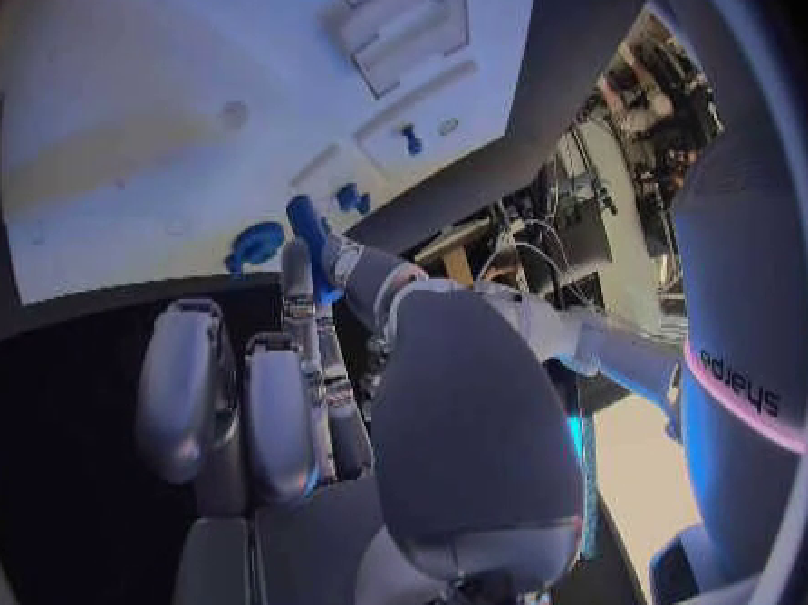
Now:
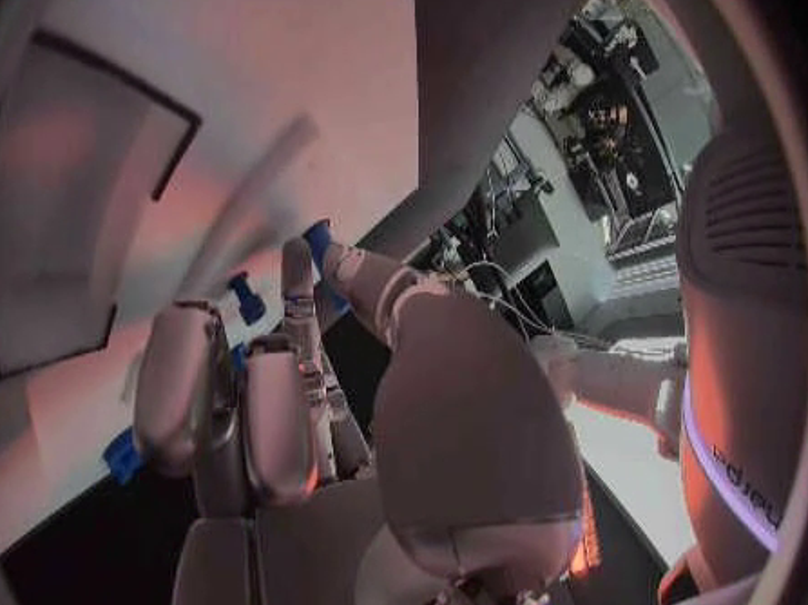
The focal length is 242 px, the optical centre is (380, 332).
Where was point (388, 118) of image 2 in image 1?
[503, 80]
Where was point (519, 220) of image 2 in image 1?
[577, 224]
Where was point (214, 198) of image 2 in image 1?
[431, 77]
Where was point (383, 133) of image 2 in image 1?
[498, 87]
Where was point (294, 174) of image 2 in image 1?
[458, 87]
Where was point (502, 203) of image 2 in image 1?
[564, 203]
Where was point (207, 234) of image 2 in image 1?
[417, 92]
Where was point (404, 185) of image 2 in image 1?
[497, 131]
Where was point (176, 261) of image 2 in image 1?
[399, 96]
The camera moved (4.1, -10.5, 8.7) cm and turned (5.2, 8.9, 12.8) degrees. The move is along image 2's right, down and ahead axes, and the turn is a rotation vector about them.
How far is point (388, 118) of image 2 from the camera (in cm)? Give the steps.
Same point in image 1: (503, 80)
Lens distortion: too large to triangulate
Estimated depth ~ 10.8 cm
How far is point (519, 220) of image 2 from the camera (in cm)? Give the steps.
Same point in image 1: (577, 224)
Lens distortion: too large to triangulate
Estimated depth ~ 123.4 cm
